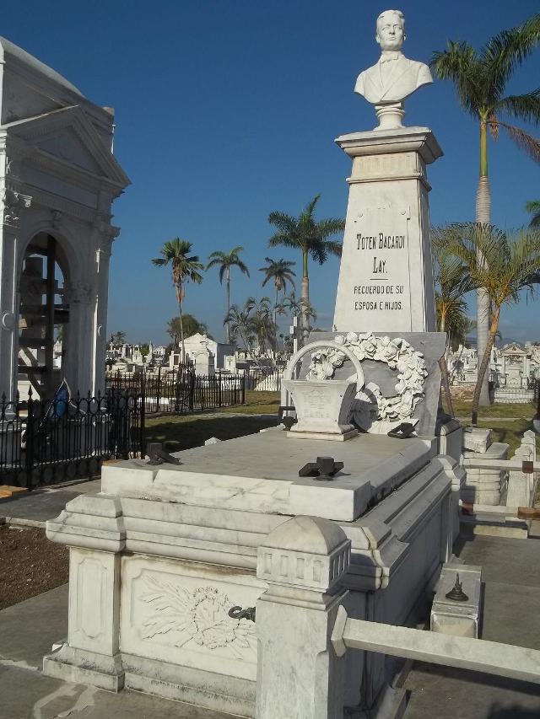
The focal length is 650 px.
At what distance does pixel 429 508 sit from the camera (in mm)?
4742

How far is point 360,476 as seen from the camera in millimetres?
3990

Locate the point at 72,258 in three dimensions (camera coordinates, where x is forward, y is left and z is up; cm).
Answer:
(1301, 394, 202)

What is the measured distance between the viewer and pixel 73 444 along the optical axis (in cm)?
1186

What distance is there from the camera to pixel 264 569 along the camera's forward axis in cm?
252

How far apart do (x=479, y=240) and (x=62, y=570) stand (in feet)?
34.1

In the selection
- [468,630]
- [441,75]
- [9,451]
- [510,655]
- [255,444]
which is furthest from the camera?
[441,75]

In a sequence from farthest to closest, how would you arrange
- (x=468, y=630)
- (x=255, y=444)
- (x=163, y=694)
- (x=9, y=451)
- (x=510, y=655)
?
(x=9, y=451)
(x=255, y=444)
(x=468, y=630)
(x=163, y=694)
(x=510, y=655)

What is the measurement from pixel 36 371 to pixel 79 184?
3947mm

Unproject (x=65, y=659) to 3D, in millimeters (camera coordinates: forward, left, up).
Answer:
(3662, 1147, -1684)

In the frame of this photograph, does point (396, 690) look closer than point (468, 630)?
Yes

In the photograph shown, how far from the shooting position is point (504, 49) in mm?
22125

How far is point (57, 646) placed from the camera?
3.82 meters

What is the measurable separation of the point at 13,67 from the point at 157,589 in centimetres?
1013

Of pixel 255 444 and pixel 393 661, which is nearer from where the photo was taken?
pixel 393 661

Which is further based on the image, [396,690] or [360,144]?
[360,144]

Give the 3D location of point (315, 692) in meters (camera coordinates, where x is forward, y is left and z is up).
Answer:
(2.50, -0.17, -1.27)

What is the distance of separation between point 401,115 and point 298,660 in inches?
311

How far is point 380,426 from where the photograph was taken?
7.20m

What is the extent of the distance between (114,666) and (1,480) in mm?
7283

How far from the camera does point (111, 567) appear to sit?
362 cm

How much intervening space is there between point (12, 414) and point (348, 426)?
263 inches

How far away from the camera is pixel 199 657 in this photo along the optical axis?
346 cm
